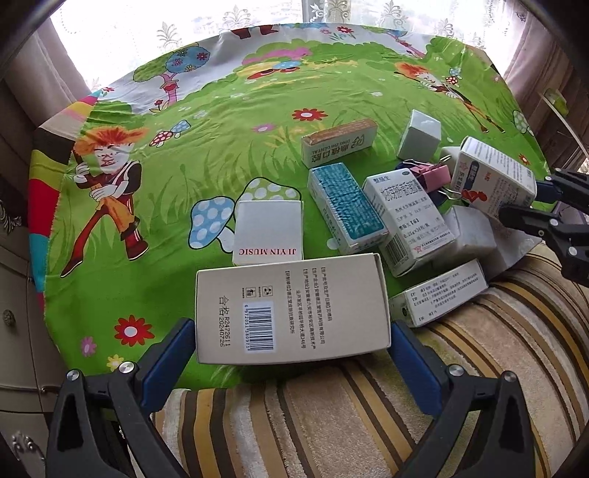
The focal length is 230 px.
| estimated depth of point (x=340, y=381) | 107mm |
| closer to viewer point (x=175, y=185) vs point (x=263, y=115) | Point (x=175, y=185) |
| farther from viewpoint point (x=351, y=104) vs point (x=155, y=420) | Point (x=351, y=104) |
| measured distance point (x=169, y=313) to point (x=176, y=328) | 74mm |
| d(point (x=175, y=185), point (x=351, y=104)) | 241mm |
| farther item, point (x=169, y=313) vs point (x=176, y=328) | Point (x=169, y=313) |
| point (x=340, y=381) → point (x=155, y=420) length | 115mm |
